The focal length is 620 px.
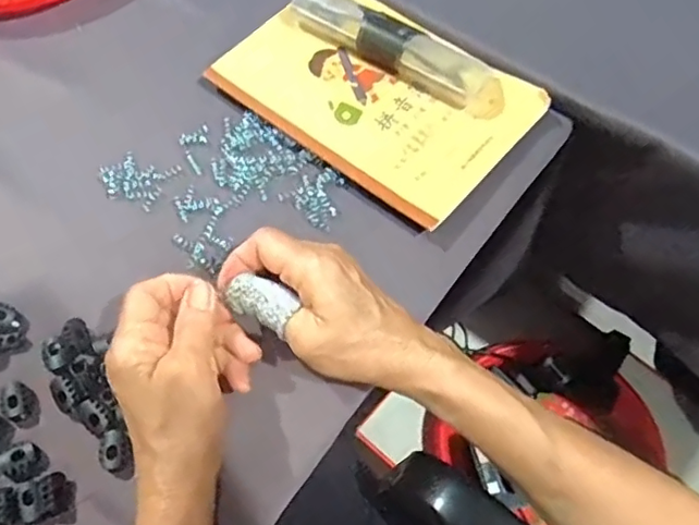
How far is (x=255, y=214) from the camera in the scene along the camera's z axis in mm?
418

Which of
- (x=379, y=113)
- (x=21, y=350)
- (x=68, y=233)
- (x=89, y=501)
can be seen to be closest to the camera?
(x=89, y=501)

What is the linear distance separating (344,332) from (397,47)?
23.4cm

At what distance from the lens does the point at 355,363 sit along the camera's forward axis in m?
0.331

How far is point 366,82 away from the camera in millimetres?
464

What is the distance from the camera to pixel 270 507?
0.340 metres

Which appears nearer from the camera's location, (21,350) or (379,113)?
(21,350)

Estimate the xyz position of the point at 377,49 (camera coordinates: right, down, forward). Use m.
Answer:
(0.020, -0.154, 0.458)

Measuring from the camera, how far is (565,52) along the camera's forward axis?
2.438ft

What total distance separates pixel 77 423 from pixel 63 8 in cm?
34.9

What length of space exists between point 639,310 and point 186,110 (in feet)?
1.488

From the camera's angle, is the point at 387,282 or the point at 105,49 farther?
the point at 105,49

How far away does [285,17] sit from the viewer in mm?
490

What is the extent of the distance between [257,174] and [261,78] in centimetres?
8.1

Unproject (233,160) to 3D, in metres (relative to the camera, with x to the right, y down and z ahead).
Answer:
(-0.082, -0.071, 0.436)

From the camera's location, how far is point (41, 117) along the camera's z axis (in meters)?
0.450

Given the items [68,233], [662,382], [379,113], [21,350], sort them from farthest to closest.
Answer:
[662,382] → [379,113] → [68,233] → [21,350]

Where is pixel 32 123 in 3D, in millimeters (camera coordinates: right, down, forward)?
(-234, -102, 447)

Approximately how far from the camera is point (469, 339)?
76.9cm

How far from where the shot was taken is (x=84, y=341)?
361 millimetres

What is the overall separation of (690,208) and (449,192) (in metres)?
0.180

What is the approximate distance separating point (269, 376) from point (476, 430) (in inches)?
4.77

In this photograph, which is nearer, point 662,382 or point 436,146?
point 436,146
